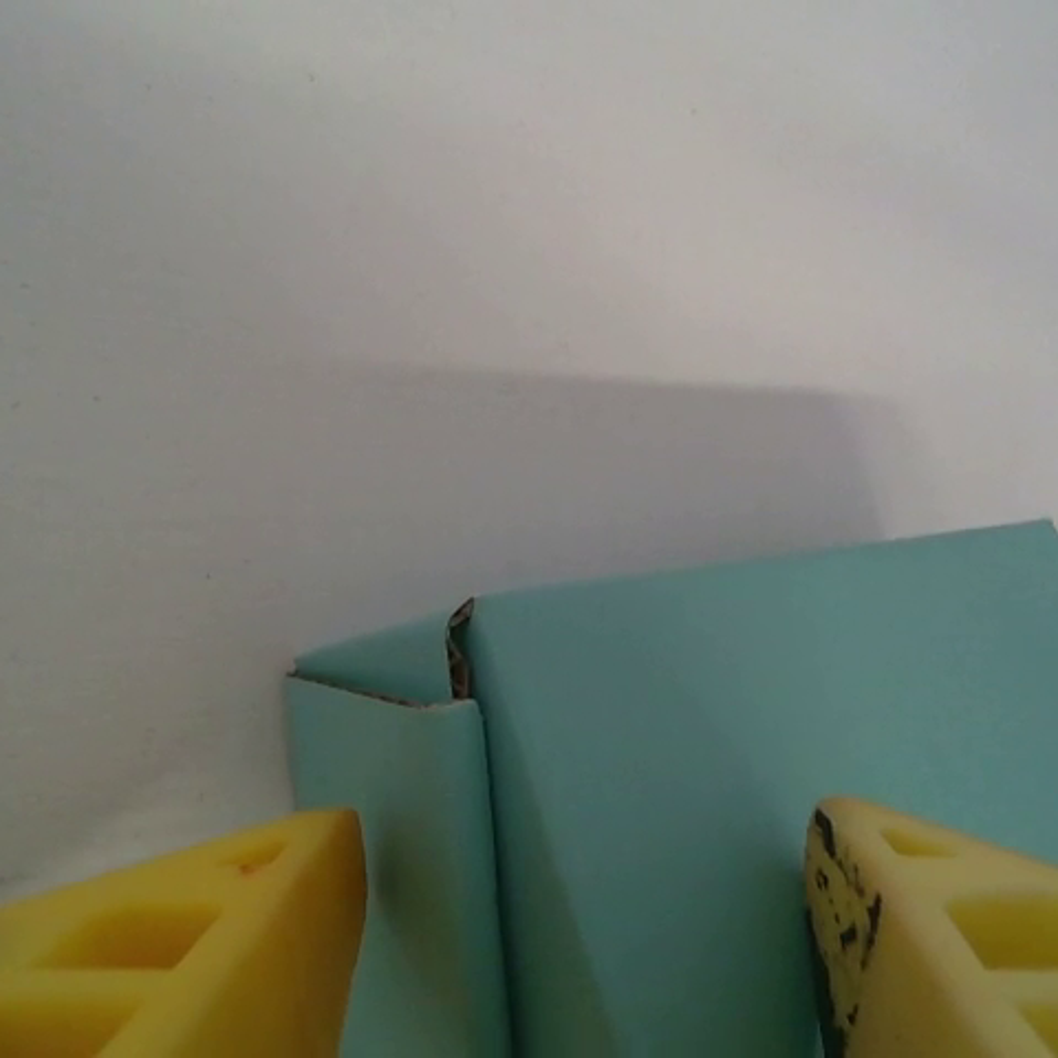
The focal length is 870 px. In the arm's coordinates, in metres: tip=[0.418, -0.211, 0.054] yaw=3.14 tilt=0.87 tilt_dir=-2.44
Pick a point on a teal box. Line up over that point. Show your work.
Teal box: at (594, 772)
Where the gripper would land: (587, 849)
Offset right in the image ≈ -0.006 m
Offset up in the image ≈ 0.010 m
Image right, in the arm's axes = (cos(yaw), sin(yaw)) = (cos(3.14), sin(3.14)) = (-1.000, 0.002)
Image up, in the arm's axes = (-sin(yaw), cos(yaw)) = (-0.002, -1.000)
Move = offset right × image right + offset up × image up = -0.006 × (-1.000, 0.002) + 0.010 × (-0.002, -1.000) = (0.006, -0.010) m
New position = tip + move = (0.418, -0.211) + (0.006, -0.010) = (0.424, -0.221) m
Distance to move = √(0.006² + (-0.010)²) = 0.012 m
Lined up to begin with (within 0.02 m)? 0.012 < 0.02, so yes
